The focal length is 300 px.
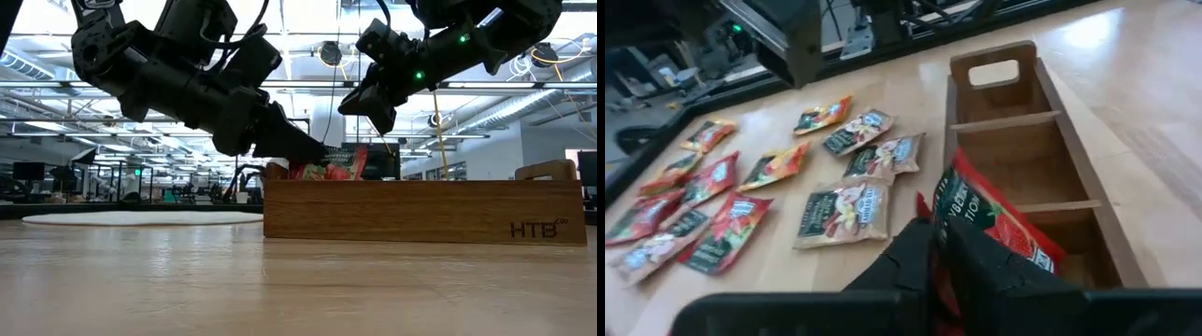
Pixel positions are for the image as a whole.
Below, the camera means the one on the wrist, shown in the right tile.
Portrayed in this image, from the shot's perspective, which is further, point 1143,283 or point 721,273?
point 721,273

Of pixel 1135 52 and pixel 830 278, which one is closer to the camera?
pixel 830 278

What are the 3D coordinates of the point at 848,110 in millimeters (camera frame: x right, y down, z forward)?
(-72, -75, 377)

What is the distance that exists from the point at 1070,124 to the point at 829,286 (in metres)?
0.184

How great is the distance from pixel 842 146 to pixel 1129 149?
0.244 meters

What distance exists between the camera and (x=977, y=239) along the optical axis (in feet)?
0.270

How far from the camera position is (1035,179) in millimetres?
211

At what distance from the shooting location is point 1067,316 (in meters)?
0.038

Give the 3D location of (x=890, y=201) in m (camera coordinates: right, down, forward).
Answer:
(-0.012, 0.024, 0.242)

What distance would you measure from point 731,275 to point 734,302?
233mm

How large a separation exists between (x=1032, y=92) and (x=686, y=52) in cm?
471.0

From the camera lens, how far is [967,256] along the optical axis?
3.07 inches

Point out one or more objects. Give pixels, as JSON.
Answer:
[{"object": "red tea sachet", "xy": [992, 229]}]

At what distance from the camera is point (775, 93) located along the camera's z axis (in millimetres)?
491

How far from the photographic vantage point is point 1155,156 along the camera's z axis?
0.672ft

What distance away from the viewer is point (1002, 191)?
21.1cm

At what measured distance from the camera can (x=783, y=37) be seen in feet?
0.396

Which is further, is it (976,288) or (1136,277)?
(1136,277)
